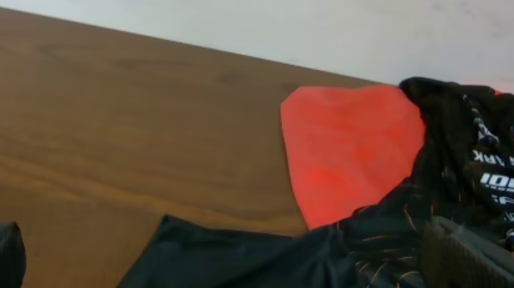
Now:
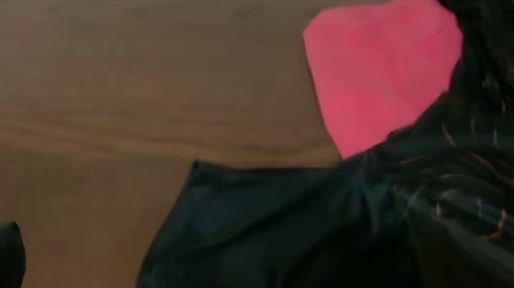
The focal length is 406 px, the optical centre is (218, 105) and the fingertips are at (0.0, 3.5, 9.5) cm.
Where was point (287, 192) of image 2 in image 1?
[253, 257]
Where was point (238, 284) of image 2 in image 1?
out of view
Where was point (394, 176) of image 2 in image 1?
[358, 252]
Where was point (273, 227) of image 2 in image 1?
out of view
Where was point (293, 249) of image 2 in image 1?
out of view
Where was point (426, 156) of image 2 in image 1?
[388, 236]
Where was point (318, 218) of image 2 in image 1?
[281, 287]
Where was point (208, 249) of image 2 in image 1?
out of view
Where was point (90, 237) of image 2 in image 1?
[47, 281]
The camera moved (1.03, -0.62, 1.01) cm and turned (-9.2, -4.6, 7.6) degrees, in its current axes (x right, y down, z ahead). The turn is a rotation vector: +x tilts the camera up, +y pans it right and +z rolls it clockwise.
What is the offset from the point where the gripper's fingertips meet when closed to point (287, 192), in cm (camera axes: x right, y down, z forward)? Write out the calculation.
Match in image 1: (253, 257)
Lens distortion: small
Corrected for the turn = (253, 257) rotated by (9.2, 4.6, -7.6) degrees = (299, 180)
Shift in x = 299 - 287 = 12 px
Pixels from centre = 299 - 218 = 81 px
Depth = (focal length * move right - pixels from centre * move ahead) / shift = (406 * 1.03 - 81 * 1.01) / 12 = (418.18 - 81.81) / 12 = 336.37 / 12 = 28.0 cm
Right of the camera = (x - centre x) * depth / focal length = (287 - 218) * 28.0 / 406 = 4.8 cm
Down from the camera = (y - centre y) * depth / focal length = (192 - 105) * 28.0 / 406 = 6.0 cm
Offset = (right, down, depth) - fingertips = (4.8, 6.0, 28.0) - (0.0, 3.5, 9.5) = (4.8, 2.5, 18.5) cm
Would the fingertips close on that exact spot? no
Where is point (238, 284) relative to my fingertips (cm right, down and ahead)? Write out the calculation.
Match in image 1: out of view, so can't triangulate
Depth ≈ 23.6 cm
Right of the camera = (x - centre x) * depth / focal length = (238 - 218) * 23.6 / 406 = 1.2 cm
Down from the camera = (y - centre y) * depth / focal length = (284 - 105) * 23.6 / 406 = 10.4 cm
Offset = (right, down, depth) - fingertips = (1.2, 10.4, 23.6) - (0.0, 3.5, 9.5) = (1.2, 6.9, 14.1) cm
Would the fingertips close on that exact spot? no
